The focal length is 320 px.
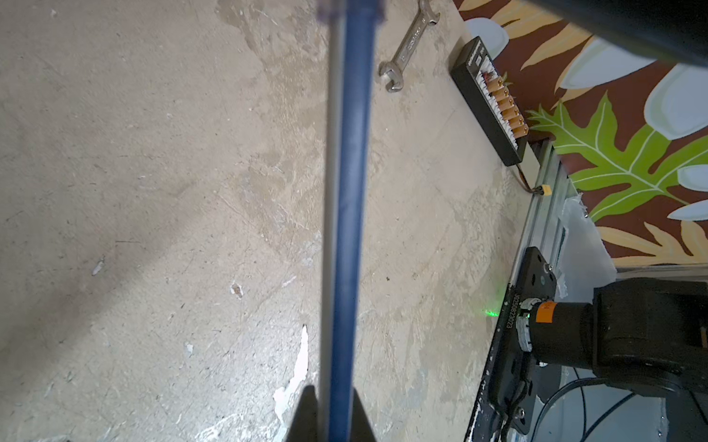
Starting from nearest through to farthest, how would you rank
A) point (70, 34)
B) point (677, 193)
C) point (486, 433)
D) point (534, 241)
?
point (70, 34), point (486, 433), point (534, 241), point (677, 193)

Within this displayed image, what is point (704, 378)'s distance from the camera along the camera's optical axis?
26.7cm

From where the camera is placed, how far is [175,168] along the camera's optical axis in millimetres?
175

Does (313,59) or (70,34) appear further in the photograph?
(313,59)

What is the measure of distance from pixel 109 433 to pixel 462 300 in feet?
0.968

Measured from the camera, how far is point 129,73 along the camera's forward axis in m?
0.167

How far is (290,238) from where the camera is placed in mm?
216

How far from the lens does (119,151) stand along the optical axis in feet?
0.519

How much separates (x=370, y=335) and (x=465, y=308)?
0.130 meters

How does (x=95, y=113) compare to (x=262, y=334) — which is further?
(x=262, y=334)

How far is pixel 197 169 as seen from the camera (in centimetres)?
18.3

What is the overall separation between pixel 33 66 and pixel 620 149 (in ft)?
2.156

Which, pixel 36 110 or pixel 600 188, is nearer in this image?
pixel 36 110

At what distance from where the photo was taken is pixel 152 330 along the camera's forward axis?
155 mm

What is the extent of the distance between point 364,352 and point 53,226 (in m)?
0.202

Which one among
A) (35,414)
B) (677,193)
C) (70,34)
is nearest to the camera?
(35,414)

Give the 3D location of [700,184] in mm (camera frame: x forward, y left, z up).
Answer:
(486, -479, 46)

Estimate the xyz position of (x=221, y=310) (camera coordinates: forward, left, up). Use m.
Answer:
(0.179, 0.078, -0.049)

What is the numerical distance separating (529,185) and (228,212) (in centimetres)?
42.8

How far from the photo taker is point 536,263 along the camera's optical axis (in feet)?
1.394

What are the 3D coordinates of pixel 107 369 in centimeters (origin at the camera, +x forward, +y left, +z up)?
(14.1, 11.8, -6.7)

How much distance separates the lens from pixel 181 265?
0.554 ft

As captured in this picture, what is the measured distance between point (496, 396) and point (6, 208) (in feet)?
1.292
